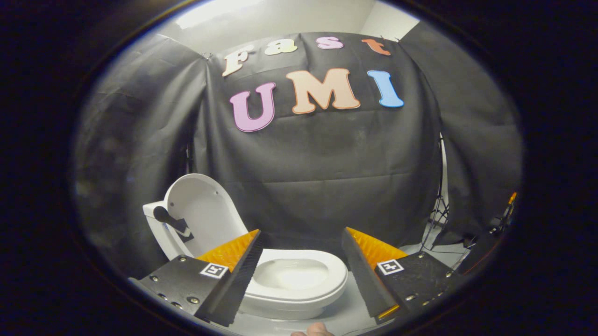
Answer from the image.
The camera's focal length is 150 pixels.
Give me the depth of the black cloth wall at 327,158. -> Roughly 0.742 meters
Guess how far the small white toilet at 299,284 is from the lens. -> Roughly 0.400 meters
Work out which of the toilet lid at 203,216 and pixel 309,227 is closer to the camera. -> The toilet lid at 203,216
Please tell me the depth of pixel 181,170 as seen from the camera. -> Roughly 0.692 meters
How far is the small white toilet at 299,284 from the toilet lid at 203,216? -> Roughly 0.450 meters
